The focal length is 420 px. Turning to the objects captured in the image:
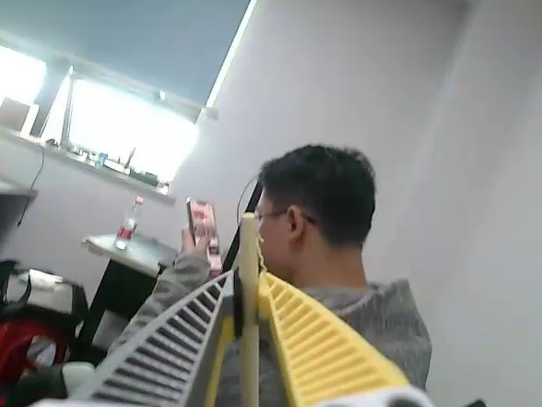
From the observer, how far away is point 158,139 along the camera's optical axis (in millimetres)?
2095

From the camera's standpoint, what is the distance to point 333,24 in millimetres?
2062

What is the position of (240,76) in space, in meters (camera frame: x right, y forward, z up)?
(-0.152, 2.060, 0.624)

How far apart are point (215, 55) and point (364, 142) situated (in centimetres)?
84.6

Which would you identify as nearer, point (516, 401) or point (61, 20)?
point (516, 401)

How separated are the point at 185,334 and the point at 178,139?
207.1cm

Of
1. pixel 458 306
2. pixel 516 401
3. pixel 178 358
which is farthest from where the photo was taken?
pixel 458 306

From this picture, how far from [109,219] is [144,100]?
24.17 inches

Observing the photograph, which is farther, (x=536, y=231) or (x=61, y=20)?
(x=61, y=20)

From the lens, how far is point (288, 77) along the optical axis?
6.738 ft

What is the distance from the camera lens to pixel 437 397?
1.493m

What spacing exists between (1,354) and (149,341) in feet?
5.018

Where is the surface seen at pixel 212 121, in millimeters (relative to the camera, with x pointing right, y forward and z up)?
(-286, 2050, 401)

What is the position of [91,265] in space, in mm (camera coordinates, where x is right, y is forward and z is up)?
(-845, 1975, -291)

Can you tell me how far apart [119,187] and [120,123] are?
34.1cm

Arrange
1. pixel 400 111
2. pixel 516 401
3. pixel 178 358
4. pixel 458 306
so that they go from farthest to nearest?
pixel 400 111
pixel 458 306
pixel 516 401
pixel 178 358

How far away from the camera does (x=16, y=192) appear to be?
6.132 ft

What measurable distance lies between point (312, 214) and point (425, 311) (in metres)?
1.324

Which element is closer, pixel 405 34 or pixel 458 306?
pixel 458 306

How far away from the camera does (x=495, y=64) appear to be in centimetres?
183.7

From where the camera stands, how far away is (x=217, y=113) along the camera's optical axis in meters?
2.037

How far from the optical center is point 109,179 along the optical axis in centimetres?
200.6

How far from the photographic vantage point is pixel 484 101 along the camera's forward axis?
1.839 m
